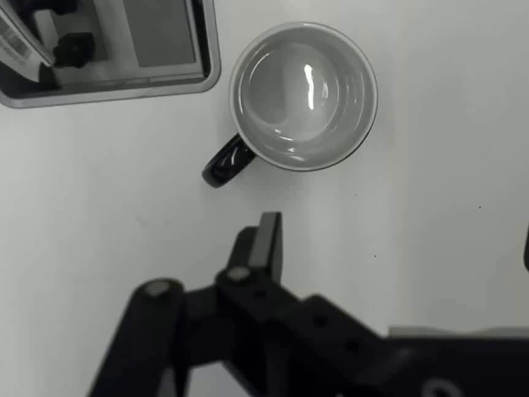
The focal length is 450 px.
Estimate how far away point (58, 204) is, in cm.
34.3
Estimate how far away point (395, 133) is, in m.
0.352
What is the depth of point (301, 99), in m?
0.338
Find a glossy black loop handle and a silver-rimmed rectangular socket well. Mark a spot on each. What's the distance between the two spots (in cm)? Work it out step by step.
Glossy black loop handle: pixel (228, 161), depth: about 25.8 cm
Silver-rimmed rectangular socket well: pixel (156, 28), depth: about 32.7 cm
Difference in the image plane: about 11.9 cm
Depth difference = 32.7 - 25.8 = 6.9 cm
Straight-line distance = sqrt(difference in the image plane^2 + depth difference^2) = sqrt(11.9^2 + 6.9^2) = 13.8 cm
